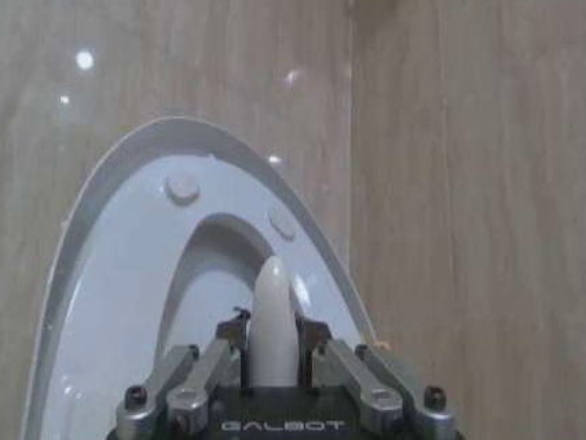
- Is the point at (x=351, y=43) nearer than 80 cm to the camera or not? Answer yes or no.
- no
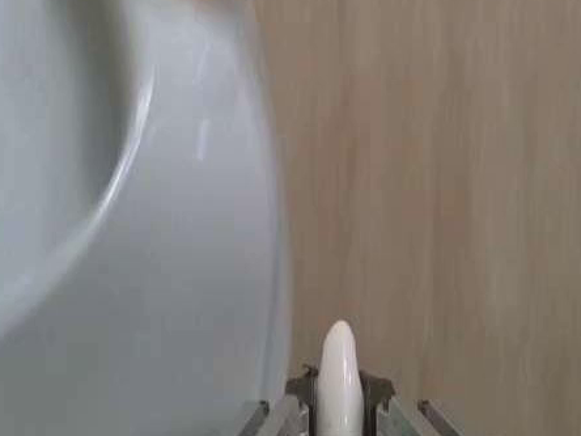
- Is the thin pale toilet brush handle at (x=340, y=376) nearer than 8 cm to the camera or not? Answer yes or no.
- no
